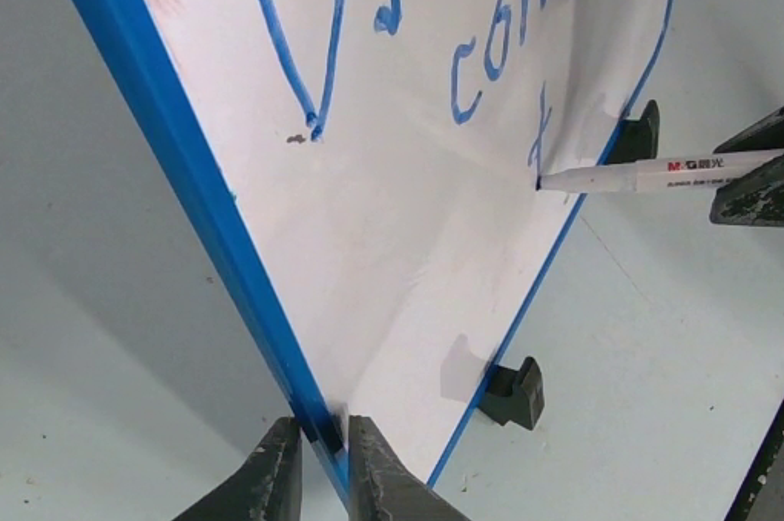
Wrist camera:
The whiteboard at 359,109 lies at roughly 5 in from the camera.
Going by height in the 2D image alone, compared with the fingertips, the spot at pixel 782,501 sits lower.
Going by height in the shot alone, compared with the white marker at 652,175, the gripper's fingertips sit lower.
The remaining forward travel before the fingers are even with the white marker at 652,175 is 4 in.
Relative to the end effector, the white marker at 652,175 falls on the right.
